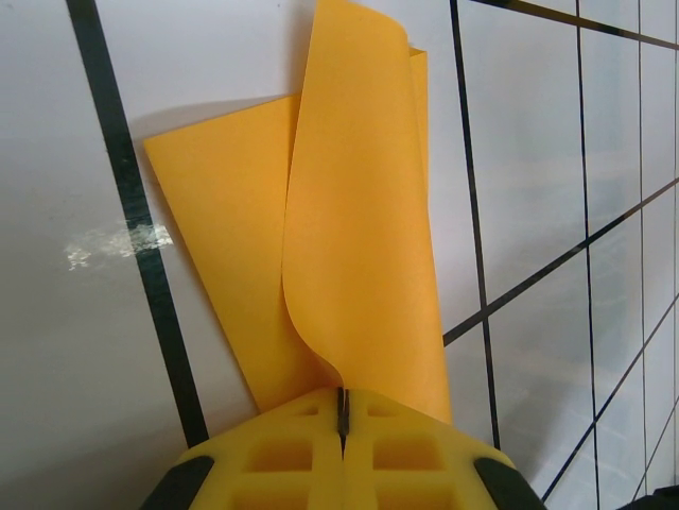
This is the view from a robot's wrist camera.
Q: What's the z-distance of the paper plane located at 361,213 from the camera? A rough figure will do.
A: 9 centimeters
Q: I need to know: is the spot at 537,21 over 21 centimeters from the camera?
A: no
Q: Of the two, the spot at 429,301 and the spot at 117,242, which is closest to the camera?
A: the spot at 117,242
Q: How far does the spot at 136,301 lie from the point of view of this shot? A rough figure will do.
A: 7 centimeters
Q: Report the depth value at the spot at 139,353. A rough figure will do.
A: 7 centimeters
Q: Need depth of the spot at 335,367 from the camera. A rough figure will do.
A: 9 centimeters
